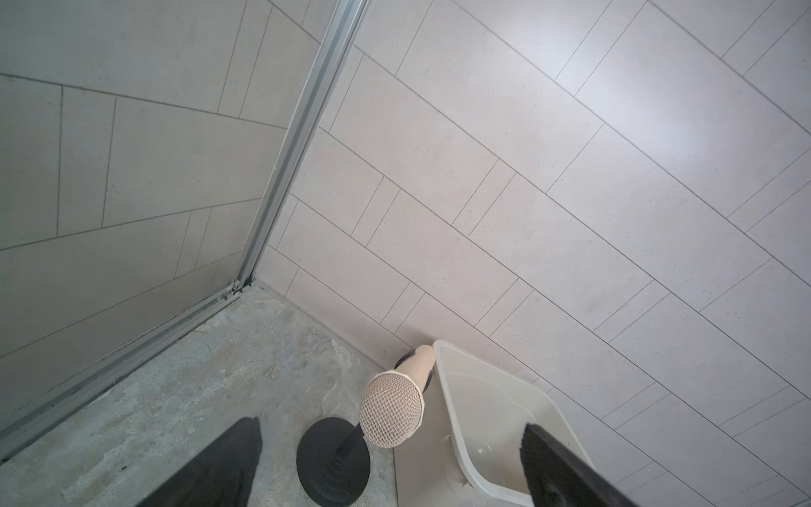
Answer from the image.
Operator: What forward distance along the gripper's pointing direction separates the fingertips from the pink microphone?
Robot: 72 mm
